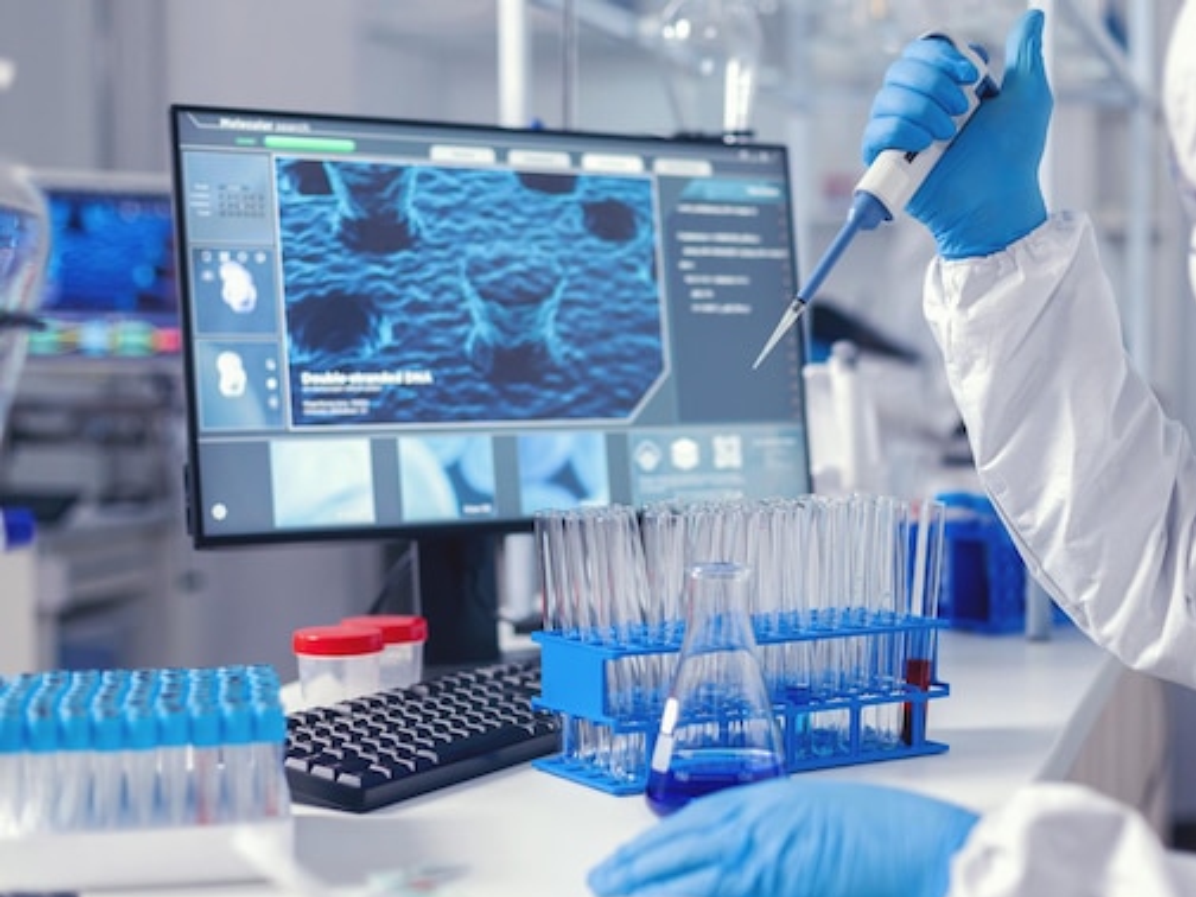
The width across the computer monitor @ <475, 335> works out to 45 cm.
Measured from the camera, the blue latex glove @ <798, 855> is 136 cm away.
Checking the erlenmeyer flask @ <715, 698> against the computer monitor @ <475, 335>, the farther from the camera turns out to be the computer monitor.
